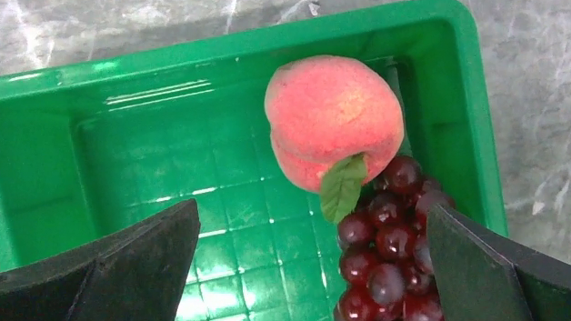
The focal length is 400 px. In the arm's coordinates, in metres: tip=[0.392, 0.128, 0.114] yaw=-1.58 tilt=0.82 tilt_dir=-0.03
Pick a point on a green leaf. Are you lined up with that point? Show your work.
Green leaf: pixel (344, 178)
Spot straight below the gripper: (314, 193)
Gap right in the image ≈ 0.014 m
Gap up in the image ≈ 0.008 m
Image right, in the arm's axes = (cos(yaw), sin(yaw)) = (cos(-1.58), sin(-1.58)) = (-0.009, -1.000)
Image up, in the arm's axes = (-sin(yaw), cos(yaw)) = (1.000, -0.009)
Move = gap right · image right + gap up · image up = 0.014 · (-0.009, -1.000) + 0.008 · (1.000, -0.009) = (0.008, -0.014) m
New position = tip + move = (0.392, 0.128) + (0.008, -0.014) = (0.400, 0.114) m
Length of the move = √(0.008² + (-0.014)²) = 0.016 m
Lined up (within 0.02 m)? 0.016 < 0.02, so yes
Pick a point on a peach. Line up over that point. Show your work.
Peach: pixel (333, 108)
Spot straight below the gripper: (314, 193)
Gap right in the image ≈ 0.009 m
Gap up in the image ≈ 0.041 m
Image right, in the arm's axes = (cos(yaw), sin(yaw)) = (cos(-1.58), sin(-1.58)) = (-0.009, -1.000)
Image up, in the arm's axes = (-sin(yaw), cos(yaw)) = (1.000, -0.009)
Move = gap right · image right + gap up · image up = 0.009 · (-0.009, -1.000) + 0.041 · (1.000, -0.009) = (0.041, -0.009) m
New position = tip + move = (0.392, 0.128) + (0.041, -0.009) = (0.433, 0.119) m
Length of the move = √(0.041² + (-0.009)²) = 0.042 m
Already lined up (within 0.02 m)? 0.042 ≥ 0.02, so no
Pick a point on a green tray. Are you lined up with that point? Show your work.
Green tray: pixel (103, 139)
Spot straight below the gripper: (314, 193)
Gap right in the image ≈ -0.130 m
Gap up in the image ≈ 0.029 m
Image right, in the arm's axes = (cos(yaw), sin(yaw)) = (cos(-1.58), sin(-1.58)) = (-0.009, -1.000)
Image up, in the arm's axes = (-sin(yaw), cos(yaw)) = (1.000, -0.009)
Move = gap right · image right + gap up · image up = -0.130 · (-0.009, -1.000) + 0.029 · (1.000, -0.009) = (0.030, 0.130) m
New position = tip + move = (0.392, 0.128) + (0.030, 0.130) = (0.422, 0.258) m
Length of the move = √(0.030² + 0.130²) = 0.133 m
Lined up (within 0.02 m)? 0.133 ≥ 0.02, so no
